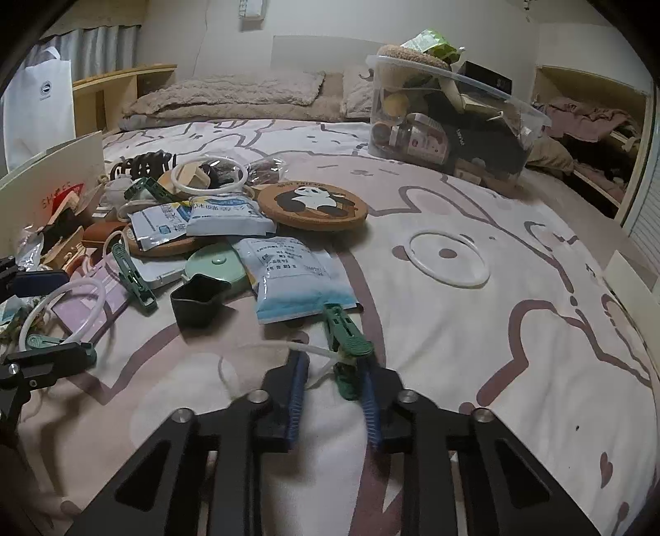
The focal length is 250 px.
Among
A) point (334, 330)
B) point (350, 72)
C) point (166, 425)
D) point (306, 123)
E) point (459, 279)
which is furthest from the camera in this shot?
point (350, 72)

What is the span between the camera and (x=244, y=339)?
0.127m

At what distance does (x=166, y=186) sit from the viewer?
0.200 meters

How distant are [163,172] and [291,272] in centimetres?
24.9

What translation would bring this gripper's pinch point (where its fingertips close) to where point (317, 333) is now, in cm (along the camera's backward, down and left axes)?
(-0.6, -1.0, 0.9)

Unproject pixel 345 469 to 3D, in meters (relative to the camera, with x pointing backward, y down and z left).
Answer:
(-0.079, 0.072, -0.005)

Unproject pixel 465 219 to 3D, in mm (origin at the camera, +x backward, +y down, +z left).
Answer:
(-271, -77, -161)

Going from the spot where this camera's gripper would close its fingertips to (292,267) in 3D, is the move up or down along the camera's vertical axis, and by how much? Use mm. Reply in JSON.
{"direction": "up", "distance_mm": 46}

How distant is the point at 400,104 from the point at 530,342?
465mm

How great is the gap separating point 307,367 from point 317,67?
1.289 meters

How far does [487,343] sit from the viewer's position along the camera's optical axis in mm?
134

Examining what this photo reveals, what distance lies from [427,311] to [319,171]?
277 millimetres

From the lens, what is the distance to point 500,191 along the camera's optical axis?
406 mm

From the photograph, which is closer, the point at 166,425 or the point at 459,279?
the point at 166,425

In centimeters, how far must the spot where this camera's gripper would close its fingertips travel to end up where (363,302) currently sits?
4.2

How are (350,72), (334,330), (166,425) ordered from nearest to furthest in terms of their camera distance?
(166,425)
(334,330)
(350,72)

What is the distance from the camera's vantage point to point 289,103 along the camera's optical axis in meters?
0.682

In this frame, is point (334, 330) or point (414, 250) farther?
point (414, 250)

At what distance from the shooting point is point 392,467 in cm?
8.0

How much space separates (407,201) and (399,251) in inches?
4.79

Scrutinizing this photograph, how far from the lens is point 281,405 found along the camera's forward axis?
7.7 cm

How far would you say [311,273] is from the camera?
15.3 centimetres

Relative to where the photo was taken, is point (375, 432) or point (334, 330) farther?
point (334, 330)

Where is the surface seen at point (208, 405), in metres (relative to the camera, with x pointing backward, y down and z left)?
(-0.095, 0.055, 0.055)

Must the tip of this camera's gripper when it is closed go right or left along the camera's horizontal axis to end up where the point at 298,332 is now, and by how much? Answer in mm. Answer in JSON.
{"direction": "left", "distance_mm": 19}

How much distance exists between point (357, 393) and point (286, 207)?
0.473 ft

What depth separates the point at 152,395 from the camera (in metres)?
0.092
